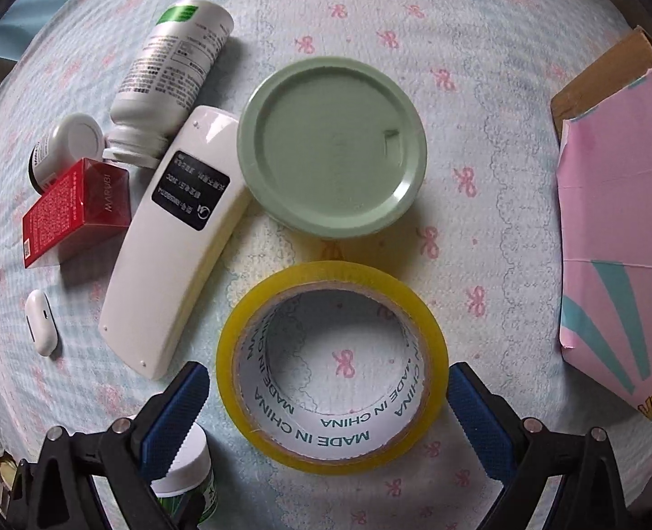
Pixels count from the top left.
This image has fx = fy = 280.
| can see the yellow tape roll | Yes |
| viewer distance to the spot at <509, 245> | 12.3 cm |
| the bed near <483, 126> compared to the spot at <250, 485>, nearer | The bed near <483, 126> |
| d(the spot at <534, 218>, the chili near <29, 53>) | Chili not found |
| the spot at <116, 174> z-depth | 13.1 cm |
